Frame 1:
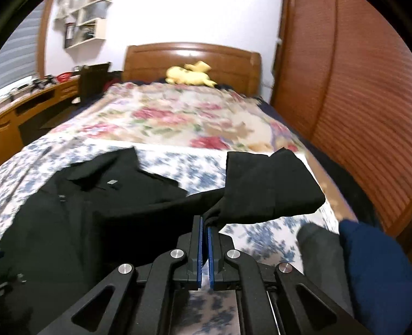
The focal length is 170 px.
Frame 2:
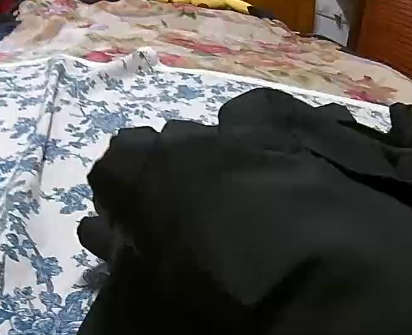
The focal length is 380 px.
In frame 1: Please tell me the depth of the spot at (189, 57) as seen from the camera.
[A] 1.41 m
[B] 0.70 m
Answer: [A] 1.41 m
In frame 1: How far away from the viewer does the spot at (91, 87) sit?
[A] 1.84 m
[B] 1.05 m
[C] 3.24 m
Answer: [B] 1.05 m
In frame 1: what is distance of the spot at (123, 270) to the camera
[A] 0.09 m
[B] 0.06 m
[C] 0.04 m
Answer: [B] 0.06 m
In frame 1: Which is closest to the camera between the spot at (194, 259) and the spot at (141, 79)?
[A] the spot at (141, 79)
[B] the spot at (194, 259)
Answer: [B] the spot at (194, 259)
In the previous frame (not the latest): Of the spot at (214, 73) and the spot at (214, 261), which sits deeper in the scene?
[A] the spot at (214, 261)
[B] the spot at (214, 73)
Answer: [B] the spot at (214, 73)
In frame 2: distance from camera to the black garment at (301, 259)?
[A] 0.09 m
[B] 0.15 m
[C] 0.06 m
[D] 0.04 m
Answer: [A] 0.09 m
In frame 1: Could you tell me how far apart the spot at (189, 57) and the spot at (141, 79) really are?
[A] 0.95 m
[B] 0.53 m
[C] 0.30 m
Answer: [B] 0.53 m
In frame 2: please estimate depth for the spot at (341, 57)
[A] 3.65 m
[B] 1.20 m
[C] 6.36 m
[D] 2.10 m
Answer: [B] 1.20 m
